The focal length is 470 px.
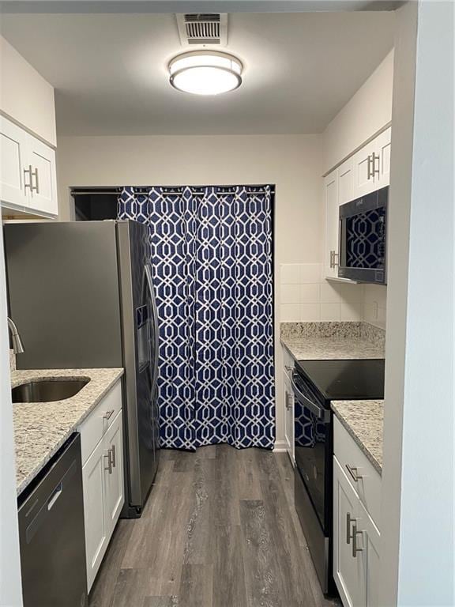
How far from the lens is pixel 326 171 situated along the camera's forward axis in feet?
11.3

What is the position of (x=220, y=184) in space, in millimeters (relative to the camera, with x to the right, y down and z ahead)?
(-53, -934, 3656)

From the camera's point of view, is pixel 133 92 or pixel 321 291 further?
pixel 321 291

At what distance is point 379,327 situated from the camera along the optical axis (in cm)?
330

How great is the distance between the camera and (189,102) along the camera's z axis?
9.06 feet

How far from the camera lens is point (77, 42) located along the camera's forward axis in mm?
1938

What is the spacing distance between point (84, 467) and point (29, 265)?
1221 millimetres

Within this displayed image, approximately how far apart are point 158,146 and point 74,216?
88 cm

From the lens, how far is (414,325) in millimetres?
966

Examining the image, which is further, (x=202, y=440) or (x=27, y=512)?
(x=202, y=440)

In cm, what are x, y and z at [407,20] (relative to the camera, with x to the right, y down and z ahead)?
(37, -58, 96)

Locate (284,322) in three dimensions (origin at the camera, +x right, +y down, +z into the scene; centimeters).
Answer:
(46, 15, 373)

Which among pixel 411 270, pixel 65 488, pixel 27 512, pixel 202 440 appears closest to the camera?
pixel 411 270

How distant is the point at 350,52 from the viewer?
210cm

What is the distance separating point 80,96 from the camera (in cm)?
263

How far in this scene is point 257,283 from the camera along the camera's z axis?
12.3 ft

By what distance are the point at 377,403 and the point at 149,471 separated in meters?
1.70

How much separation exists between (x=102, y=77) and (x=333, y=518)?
2.35 meters

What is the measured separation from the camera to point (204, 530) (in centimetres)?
266

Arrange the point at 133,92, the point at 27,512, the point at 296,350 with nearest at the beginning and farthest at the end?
the point at 27,512
the point at 133,92
the point at 296,350

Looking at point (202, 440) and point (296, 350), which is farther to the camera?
point (202, 440)

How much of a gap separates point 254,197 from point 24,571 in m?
2.98

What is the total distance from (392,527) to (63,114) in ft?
9.62
